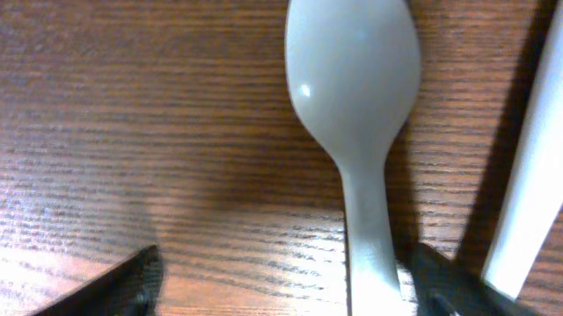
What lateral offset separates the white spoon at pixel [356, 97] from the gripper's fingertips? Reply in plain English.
The lateral offset of the white spoon at pixel [356, 97] from the gripper fingertips is 0.8 inches right.

